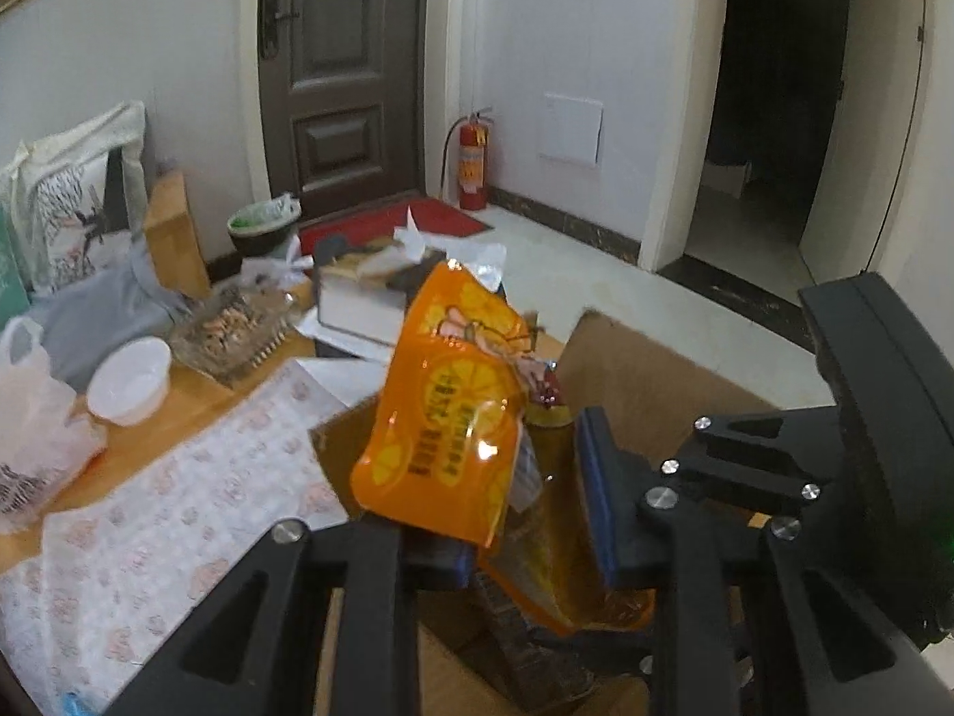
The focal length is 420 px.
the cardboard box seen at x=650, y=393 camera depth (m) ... 0.22
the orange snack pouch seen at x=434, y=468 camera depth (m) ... 0.08
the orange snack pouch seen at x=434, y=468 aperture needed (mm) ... 33
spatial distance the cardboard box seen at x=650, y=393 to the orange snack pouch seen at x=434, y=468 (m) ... 0.17
